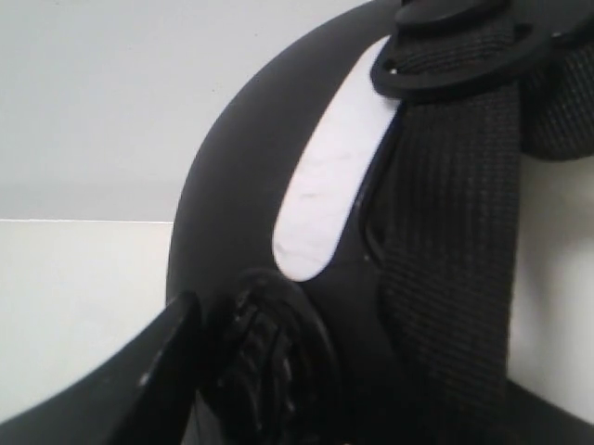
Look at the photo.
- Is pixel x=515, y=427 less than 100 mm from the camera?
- yep
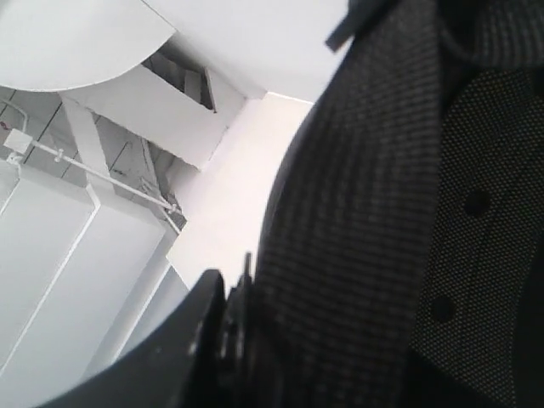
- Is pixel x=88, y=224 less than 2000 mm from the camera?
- yep
